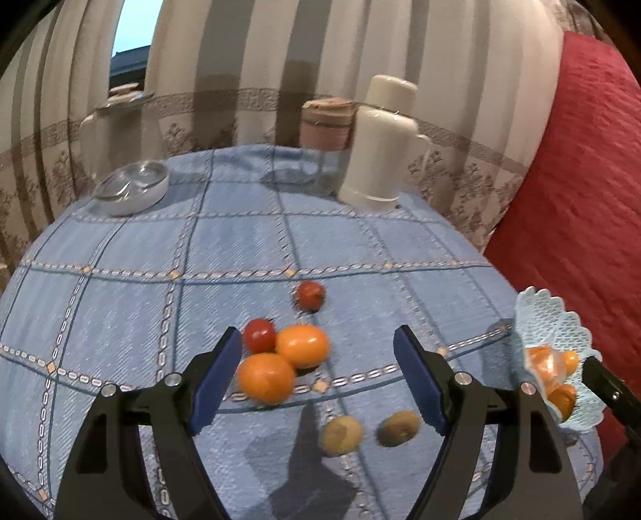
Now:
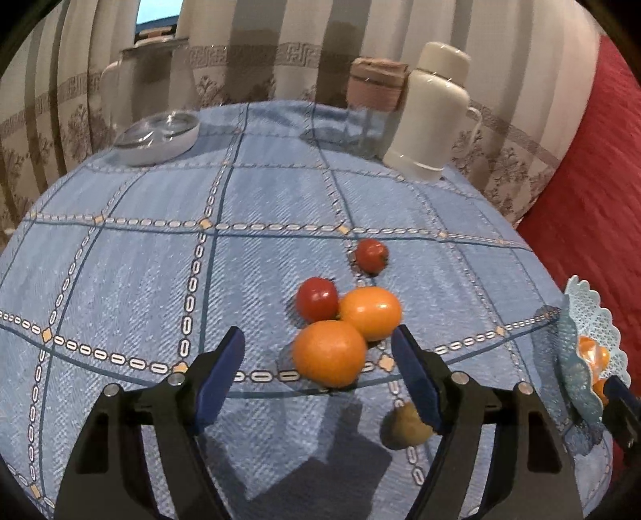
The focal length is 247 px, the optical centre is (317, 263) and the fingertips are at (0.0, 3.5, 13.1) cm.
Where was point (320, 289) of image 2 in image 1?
[260, 328]
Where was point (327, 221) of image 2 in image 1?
[275, 265]
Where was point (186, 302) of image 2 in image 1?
[160, 340]
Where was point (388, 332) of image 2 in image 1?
[319, 361]
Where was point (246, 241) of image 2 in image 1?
[207, 288]
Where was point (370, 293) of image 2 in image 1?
[300, 330]
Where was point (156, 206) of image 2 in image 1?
[133, 257]
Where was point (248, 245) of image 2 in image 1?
[208, 291]
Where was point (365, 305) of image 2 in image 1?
[296, 339]
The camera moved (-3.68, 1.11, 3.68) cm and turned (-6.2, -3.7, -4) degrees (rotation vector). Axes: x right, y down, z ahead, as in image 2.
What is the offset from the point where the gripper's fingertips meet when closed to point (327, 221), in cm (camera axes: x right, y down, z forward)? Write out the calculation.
Match in image 1: (275, 265)
Lens distortion: small
Corrected for the turn = (275, 265) rotated by (6.2, 3.7, 4) degrees = (292, 236)
Shift in x = 292 - 327 = -35 px
Pixels from centre = 292 - 317 = -25 px
Depth = (focal length * move right - pixels from centre * move ahead) / shift = (247 * (-3.68) - (-25) * 3.68) / (-35) = (-908.96 - (-92)) / (-35) = -816.96 / (-35) = 23.3 cm
Right of the camera = (x - centre x) * depth / focal length = (327 - 317) * 23.3 / 247 = 0.9 cm
Down from the camera = (y - centre y) * depth / focal length = (221 - 263) * 23.3 / 247 = -4.0 cm
From the fingertips = (right, down, depth) - fingertips = (0.9, -4.0, 23.3) - (0.0, 3.5, 13.1) = (0.9, -7.5, 10.2) cm
Would the fingertips close on that exact spot? no
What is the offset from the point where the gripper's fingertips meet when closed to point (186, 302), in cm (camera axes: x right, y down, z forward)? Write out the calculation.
Match in image 1: (160, 340)
Lens distortion: too large to triangulate
Estimated depth ~ 15.0 cm
Right of the camera ~ -9.0 cm
Down from the camera ~ 2.6 cm
From the fingertips = (right, down, depth) - fingertips = (-9.0, 2.6, 15.0) - (0.0, 3.5, 13.1) = (-9.0, -0.9, 1.9) cm
Would the fingertips close on that exact spot? no
